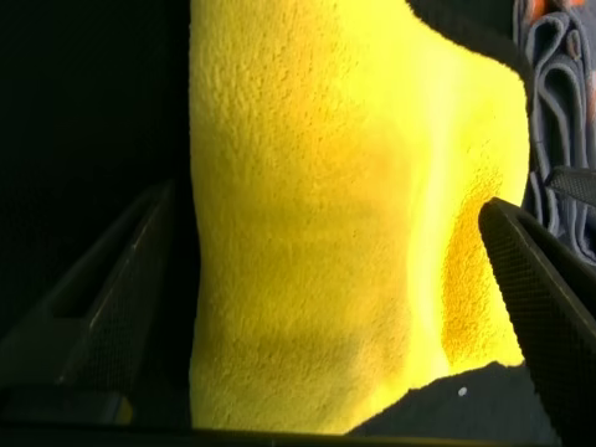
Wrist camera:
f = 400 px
more remote of the surface at <483, 417> and the yellow towel at <328, 212>: the surface at <483, 417>
the surface at <96, 129> range from camera: 108 mm
viewer distance to the surface at <465, 195>: 164 mm
camera range to the surface at <559, 143>: 277 mm
depth of the surface at <298, 279>: 109 mm
